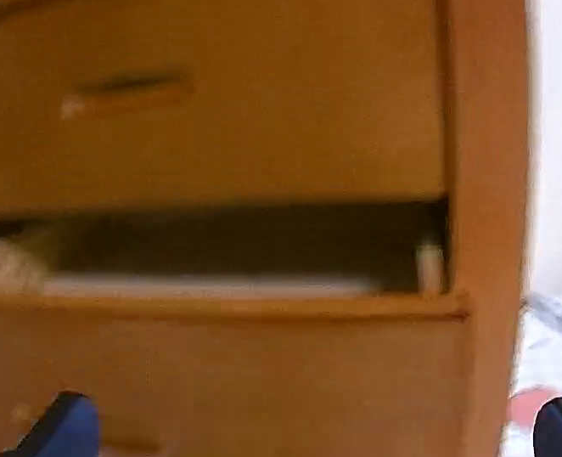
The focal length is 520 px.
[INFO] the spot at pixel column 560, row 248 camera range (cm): 64.4
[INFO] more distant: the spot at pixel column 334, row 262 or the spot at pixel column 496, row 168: spot at pixel column 334, row 262
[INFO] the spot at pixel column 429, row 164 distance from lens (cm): 28.3
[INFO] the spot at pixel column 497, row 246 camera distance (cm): 28.6
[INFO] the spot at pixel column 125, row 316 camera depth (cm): 21.8
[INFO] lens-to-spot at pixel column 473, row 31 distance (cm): 24.5
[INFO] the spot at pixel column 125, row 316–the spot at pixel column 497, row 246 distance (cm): 20.7
